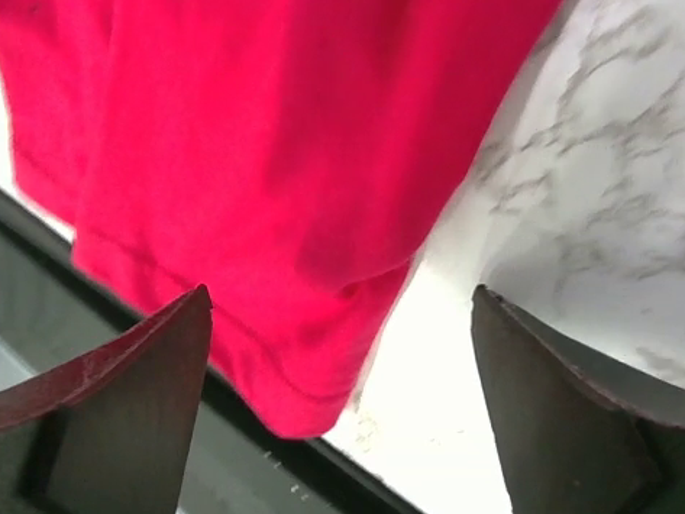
Point (10,7) has a depth from the camera of 199 mm.
Point (410,259) has a depth from the camera of 159 mm.
Point (684,60) has a depth from the camera of 101 mm.
Point (459,48) has a depth from the camera of 117 mm.
Point (229,65) has a depth from the camera of 156 mm.
